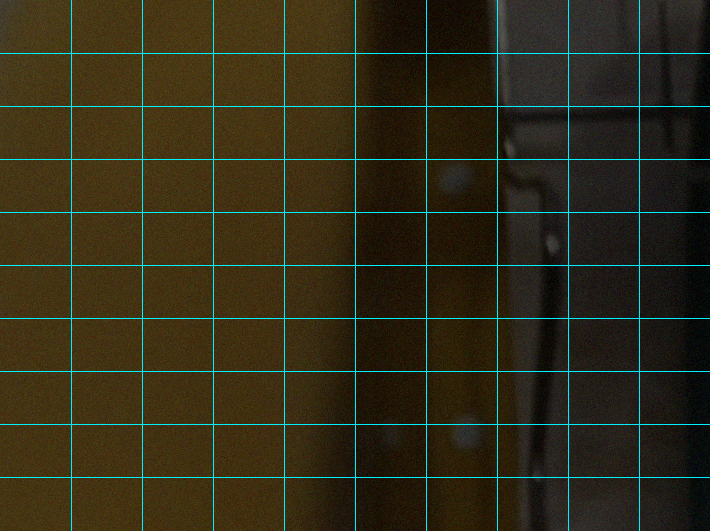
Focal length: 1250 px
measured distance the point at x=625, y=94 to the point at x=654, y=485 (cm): 8.0
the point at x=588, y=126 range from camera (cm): 24.5
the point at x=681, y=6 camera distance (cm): 24.6
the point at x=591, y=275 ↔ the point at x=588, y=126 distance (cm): 2.9
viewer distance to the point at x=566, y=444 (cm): 24.8
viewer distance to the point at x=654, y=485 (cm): 25.0
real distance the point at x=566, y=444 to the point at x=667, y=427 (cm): 2.1
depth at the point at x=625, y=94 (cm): 24.6
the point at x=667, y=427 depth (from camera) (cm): 25.0
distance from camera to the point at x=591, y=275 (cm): 24.6
